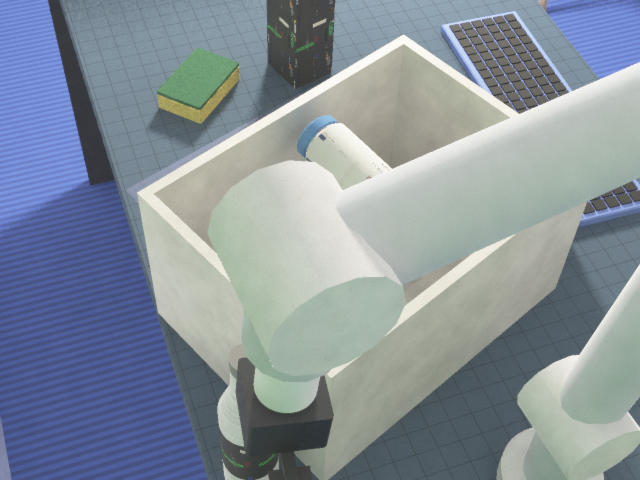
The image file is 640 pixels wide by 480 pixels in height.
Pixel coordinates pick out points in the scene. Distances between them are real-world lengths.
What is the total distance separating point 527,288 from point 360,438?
0.897 feet

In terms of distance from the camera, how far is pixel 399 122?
127.4cm

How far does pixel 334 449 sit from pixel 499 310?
0.854 ft

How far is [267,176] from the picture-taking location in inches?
21.26

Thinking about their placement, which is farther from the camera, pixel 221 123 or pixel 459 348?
pixel 221 123

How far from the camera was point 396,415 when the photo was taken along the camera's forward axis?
1.085 meters

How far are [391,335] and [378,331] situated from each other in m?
0.376

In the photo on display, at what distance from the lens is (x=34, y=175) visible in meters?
2.261

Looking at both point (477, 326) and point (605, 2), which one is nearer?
point (477, 326)

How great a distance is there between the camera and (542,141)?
0.546 meters

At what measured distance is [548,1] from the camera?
2.738 meters

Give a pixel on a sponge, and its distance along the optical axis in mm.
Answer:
[198,85], 1399 mm

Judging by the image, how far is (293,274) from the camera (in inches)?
19.80

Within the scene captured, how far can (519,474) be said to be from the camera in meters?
1.026

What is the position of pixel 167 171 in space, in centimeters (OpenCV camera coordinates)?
(-21.1, -9.5, 133.4)

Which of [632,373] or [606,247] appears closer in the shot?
[632,373]

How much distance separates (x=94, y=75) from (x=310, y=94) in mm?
477

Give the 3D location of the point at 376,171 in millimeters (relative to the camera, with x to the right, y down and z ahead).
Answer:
(62, -75, 1052)
